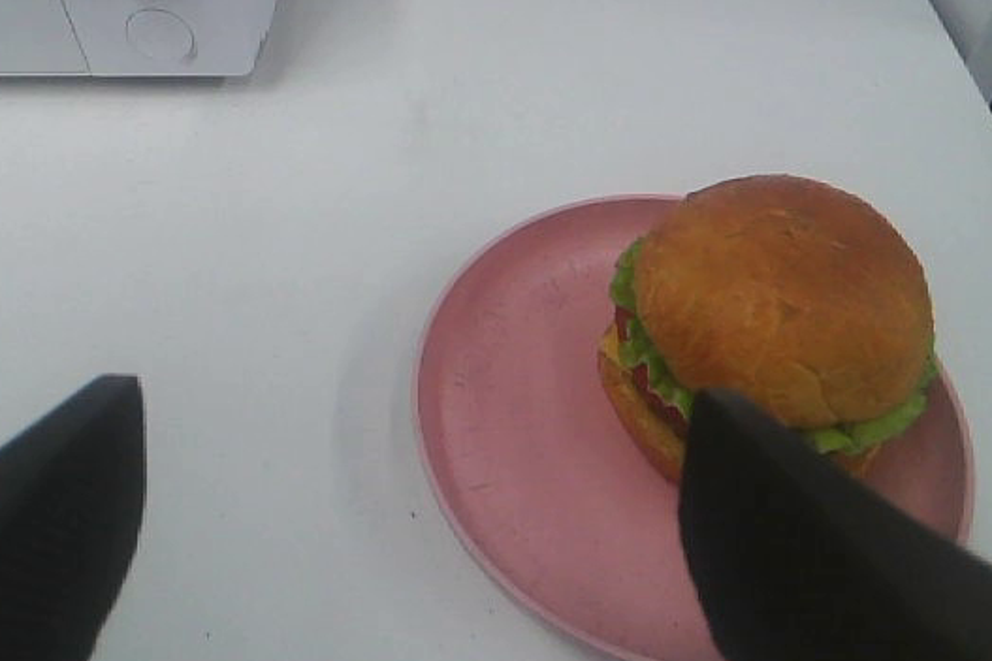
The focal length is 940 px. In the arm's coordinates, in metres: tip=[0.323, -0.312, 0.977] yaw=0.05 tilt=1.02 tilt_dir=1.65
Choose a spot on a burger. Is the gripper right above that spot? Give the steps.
Burger: at (780, 304)
Going straight down, the gripper lands: below the picture
Error right in the picture ≈ 0.107 m
Error up in the picture ≈ 0.118 m
Picture right, in the arm's axes = (cos(yaw), sin(yaw)) = (cos(0.05), sin(0.05)) = (0.999, 0.050)
Picture up, in the arm's axes = (-sin(yaw), cos(yaw)) = (-0.050, 0.999)
Move = error right · picture right + error up · picture up = 0.107 · (0.999, 0.050) + 0.118 · (-0.050, 0.999) = (0.101, 0.123) m
Goal = tip + move = (0.323, -0.312) + (0.101, 0.123) = (0.424, -0.189) m
Distance to move = √(0.101² + 0.123²) = 0.159 m
Lined up (within 0.02 m)? 0.159 ≥ 0.02, so no
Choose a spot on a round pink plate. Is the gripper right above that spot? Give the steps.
Round pink plate: at (528, 428)
Going straight down, the gripper lands: below the picture
Error right in the picture ≈ 0.033 m
Error up in the picture ≈ 0.122 m
Picture right, in the arm's axes = (cos(yaw), sin(yaw)) = (cos(0.05), sin(0.05)) = (0.999, 0.050)
Picture up, in the arm's axes = (-sin(yaw), cos(yaw)) = (-0.050, 0.999)
Move = error right · picture right + error up · picture up = 0.033 · (0.999, 0.050) + 0.122 · (-0.050, 0.999) = (0.027, 0.124) m
Goal = tip + move = (0.323, -0.312) + (0.027, 0.124) = (0.350, -0.188) m
Distance to move = √(0.027² + 0.124²) = 0.127 m
Lined up (within 0.02 m)? 0.127 ≥ 0.02, so no
